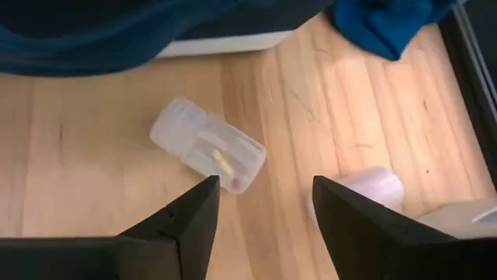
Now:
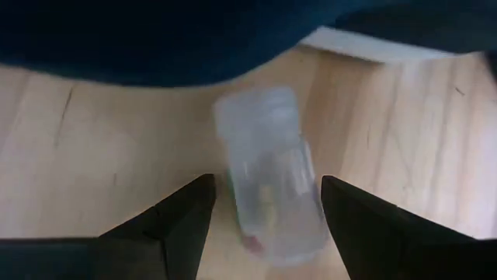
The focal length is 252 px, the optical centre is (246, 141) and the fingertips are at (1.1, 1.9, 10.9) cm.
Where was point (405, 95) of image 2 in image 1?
[287, 64]
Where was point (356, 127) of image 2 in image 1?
[262, 95]
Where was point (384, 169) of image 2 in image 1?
[291, 115]
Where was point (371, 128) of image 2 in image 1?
[272, 92]
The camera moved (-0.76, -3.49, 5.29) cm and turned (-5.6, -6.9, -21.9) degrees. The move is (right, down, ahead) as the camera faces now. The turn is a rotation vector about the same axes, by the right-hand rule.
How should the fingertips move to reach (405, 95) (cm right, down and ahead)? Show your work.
Match in image 1: (287, 64)
Lens distortion: small
Without the rotation = (287, 64) rotated by (5.6, 6.9, 21.9) degrees = (353, 62)
Parallax in x = 353 − 405 = -52 px
Pixels from centre = 353 − 246 = 107 px
Depth = (focal length × move right − pixels from centre × move ahead) ÷ parallax = (252 × (-0.76) − 107 × 5.29) ÷ (-52) = (-191.52 − 566.03) ÷ (-52) = -757.55 ÷ (-52) = 14.6 cm
Right of the camera = (x − centre x) × depth ÷ focal length = (405 − 246) × 14.6 ÷ 252 = 9.2 cm
Down from the camera = (y − centre y) × depth ÷ focal length = (95 − 141) × 14.6 ÷ 252 = -2.7 cm
From the fingertips = (right, down, depth) − fingertips = (9.2, -2.7, 14.6) − (1.1, 1.9, 10.9) = (8.1, -4.6, 3.7) cm
Is that point where the fingertips would close? no
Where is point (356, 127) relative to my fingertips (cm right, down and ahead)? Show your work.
Match in image 1: (262, 95)
Lens distortion: small
Without the rotation = (262, 95) rotated by (5.6, 6.9, 21.9) degrees = (314, 84)
Parallax in y = 84 − 127 = -43 px
Pixels from centre = 84 − 141 = -57 px
Depth = (focal length × move down − pixels from centre × move ahead) ÷ parallax = (252 × (-3.49) − (-57) × 5.29) ÷ (-43) = (-879.48 − (-301.53)) ÷ (-43) = -577.95 ÷ (-43) = 13.4 cm
Right of the camera = (x − centre x) × depth ÷ focal length = (356 − 246) × 13.4 ÷ 252 = 5.8 cm
Down from the camera = (y − centre y) × depth ÷ focal length = (127 − 141) × 13.4 ÷ 252 = -0.7 cm
From the fingertips = (right, down, depth) − fingertips = (5.8, -0.7, 13.4) − (1.1, 1.9, 10.9) = (4.7, -2.6, 2.5) cm
Is that point where the fingertips would close? no
